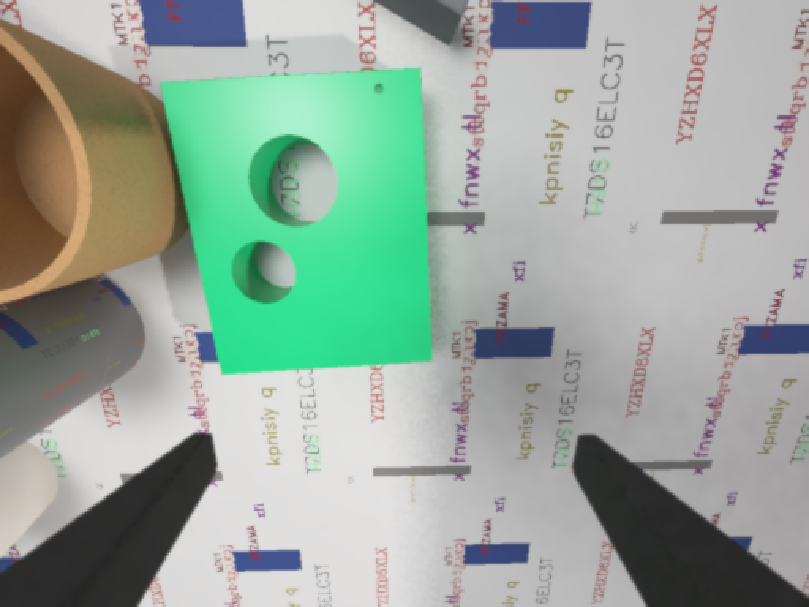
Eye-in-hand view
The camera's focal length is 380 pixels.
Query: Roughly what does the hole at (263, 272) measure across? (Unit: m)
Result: 0.03
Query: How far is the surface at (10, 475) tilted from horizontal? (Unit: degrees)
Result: 84
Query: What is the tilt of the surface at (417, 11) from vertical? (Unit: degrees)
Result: 0
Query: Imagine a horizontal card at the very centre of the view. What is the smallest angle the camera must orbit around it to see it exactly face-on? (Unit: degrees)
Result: 16
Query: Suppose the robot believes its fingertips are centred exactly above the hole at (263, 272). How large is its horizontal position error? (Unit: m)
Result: 0.07
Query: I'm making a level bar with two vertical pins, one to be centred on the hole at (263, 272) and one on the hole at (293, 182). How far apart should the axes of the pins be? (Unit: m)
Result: 0.05
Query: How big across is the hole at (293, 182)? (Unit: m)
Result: 0.04
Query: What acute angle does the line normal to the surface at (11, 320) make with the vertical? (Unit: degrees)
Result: 90
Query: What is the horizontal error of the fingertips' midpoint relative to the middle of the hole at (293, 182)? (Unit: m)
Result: 0.07
